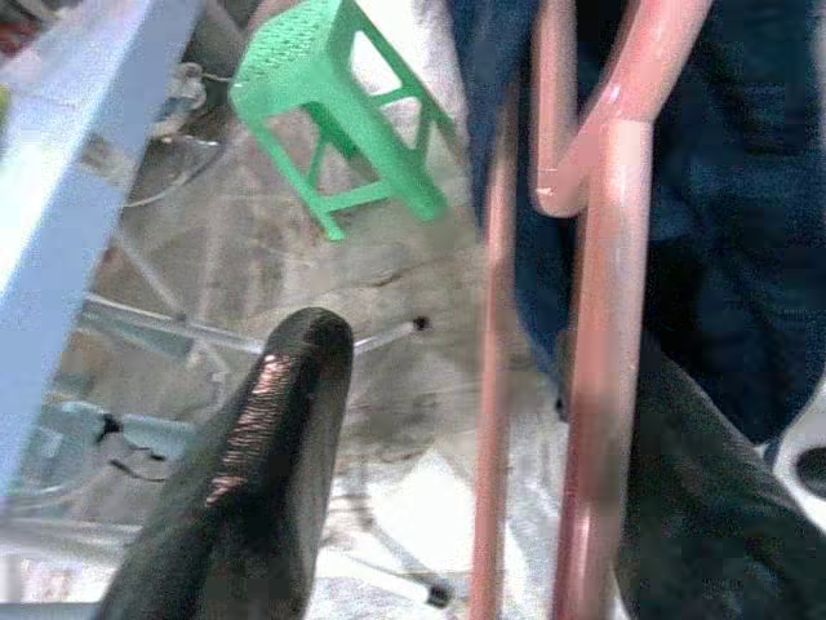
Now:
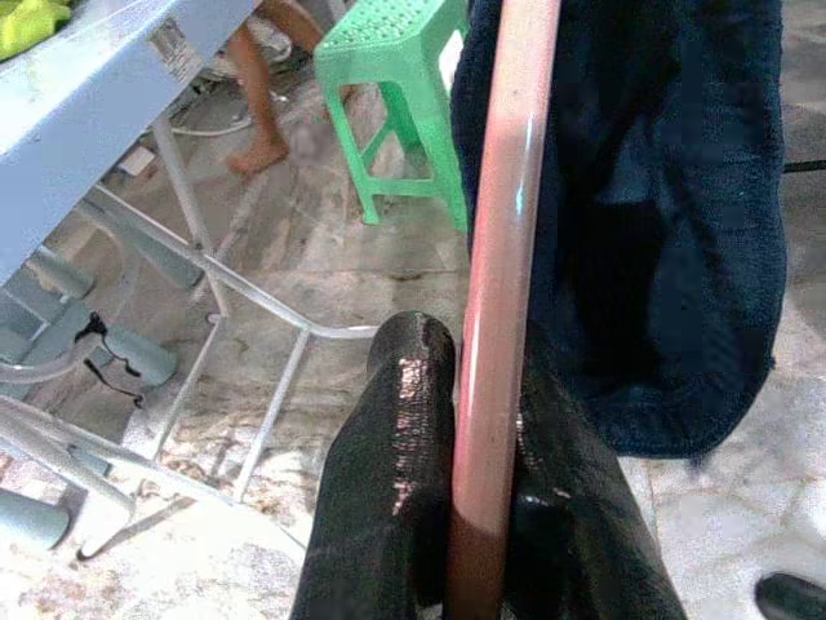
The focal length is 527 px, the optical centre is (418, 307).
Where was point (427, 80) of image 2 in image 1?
[348, 87]
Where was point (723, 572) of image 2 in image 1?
hidden
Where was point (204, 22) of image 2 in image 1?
[124, 123]
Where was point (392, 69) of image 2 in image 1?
[310, 87]
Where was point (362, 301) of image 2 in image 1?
[351, 317]
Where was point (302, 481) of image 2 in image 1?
[349, 504]
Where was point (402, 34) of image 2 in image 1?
[308, 52]
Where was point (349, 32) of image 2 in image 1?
[257, 66]
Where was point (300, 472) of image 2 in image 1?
[345, 496]
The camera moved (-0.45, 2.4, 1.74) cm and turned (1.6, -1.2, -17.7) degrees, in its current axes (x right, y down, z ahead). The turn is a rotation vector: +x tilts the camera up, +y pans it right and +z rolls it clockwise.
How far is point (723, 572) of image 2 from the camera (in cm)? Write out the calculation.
Same point in image 1: hidden, so can't triangulate
Depth ≈ 66.2 cm
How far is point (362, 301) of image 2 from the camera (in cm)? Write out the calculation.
Same point in image 1: (351, 317)
Lens distortion: small
Corrected for the turn = (351, 317) rotated by (-1.6, 1.2, 17.7) degrees = (360, 312)
Disparity in y = 312 − 301 = 11 px
Pixels from centre = 312 − 307 = 5 px
Depth = (focal length × move down − pixels from centre × move ahead) ÷ disparity = (527 × 2.4 − 5 × 1.74) ÷ 11 = (1264.8 − 8.7) ÷ 11 = 1256.1 ÷ 11 = 114.2 cm
